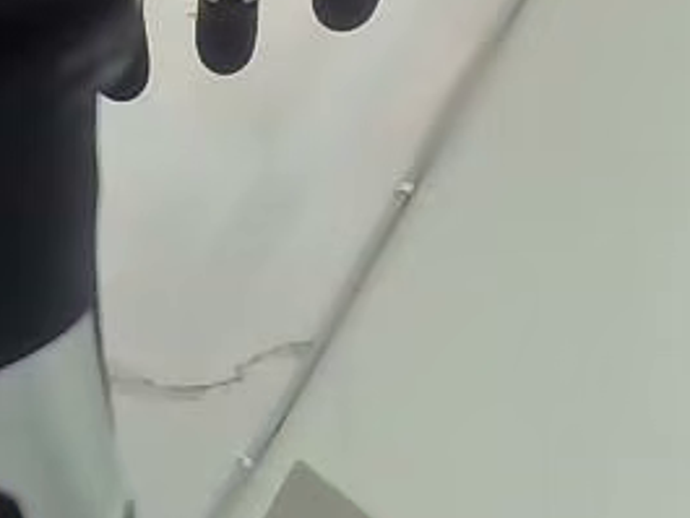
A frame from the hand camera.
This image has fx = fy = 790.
**Question:** Depth reading at the spot at (x=126, y=240)?
a. 181.7 inches
b. 19.4 inches
c. 86.2 inches
d. 40.9 inches
**Answer:** b

**Question:** Okay, the spot at (x=261, y=123) versus the spot at (x=108, y=503): which one's closer to the camera?
a. the spot at (x=261, y=123)
b. the spot at (x=108, y=503)
**Answer:** b

**Question:** From this vantage point, how far off is the spot at (x=449, y=139)?
a. 22.8 inches
b. 67.7 inches
c. 39.3 inches
d. 13.3 inches
**Answer:** a

**Question:** Who's farther from the camera here, the spot at (x=264, y=251) or the spot at (x=89, y=368)?
a. the spot at (x=264, y=251)
b. the spot at (x=89, y=368)
**Answer:** a

**Question:** What's the range from the camera to the spot at (x=662, y=256)?
a. 24.5 inches
b. 14.0 inches
**Answer:** b

**Question:** In the actual world, the spot at (x=89, y=368) is how far from the spot at (x=261, y=123)?
a. 18.6 inches
b. 11.1 inches
**Answer:** a

**Question:** From the spot at (x=126, y=240), how far is the spot at (x=108, y=503)?
a. 59.1 inches
b. 31.9 inches
c. 17.2 inches
**Answer:** c

